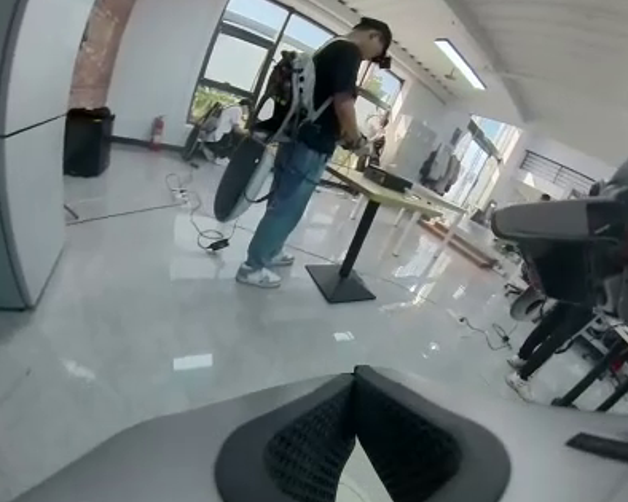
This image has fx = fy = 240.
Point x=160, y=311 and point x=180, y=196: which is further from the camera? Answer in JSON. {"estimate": "point x=180, y=196"}
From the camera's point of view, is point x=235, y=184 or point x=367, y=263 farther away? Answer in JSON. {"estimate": "point x=367, y=263"}
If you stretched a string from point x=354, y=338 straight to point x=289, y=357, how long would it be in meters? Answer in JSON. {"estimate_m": 0.38}
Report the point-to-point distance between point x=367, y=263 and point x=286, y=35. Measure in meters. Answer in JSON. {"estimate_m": 3.54}
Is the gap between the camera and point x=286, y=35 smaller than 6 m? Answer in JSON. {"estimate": true}
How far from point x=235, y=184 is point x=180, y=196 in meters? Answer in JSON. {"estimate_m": 1.12}
